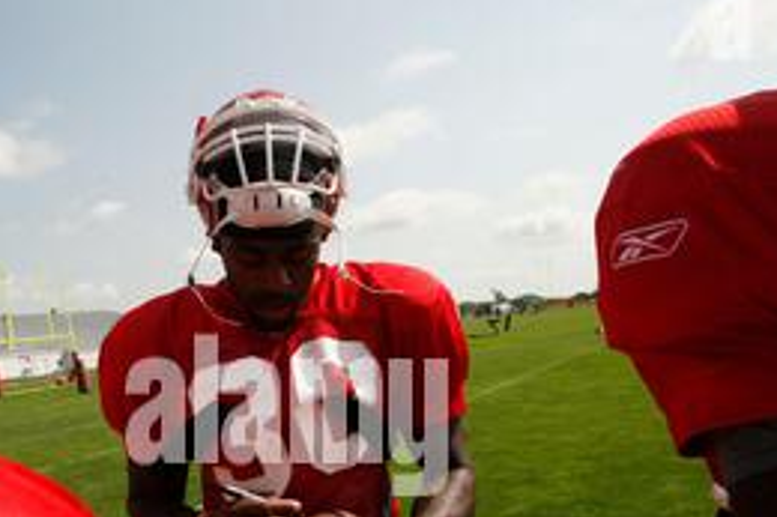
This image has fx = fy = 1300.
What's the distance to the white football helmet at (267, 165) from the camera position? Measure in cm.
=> 179
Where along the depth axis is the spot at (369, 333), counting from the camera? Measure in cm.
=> 192
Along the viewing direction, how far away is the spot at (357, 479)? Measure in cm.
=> 191
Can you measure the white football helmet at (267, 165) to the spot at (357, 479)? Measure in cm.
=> 47
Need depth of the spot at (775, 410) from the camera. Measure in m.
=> 1.04
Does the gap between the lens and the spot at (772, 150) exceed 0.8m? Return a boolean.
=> true
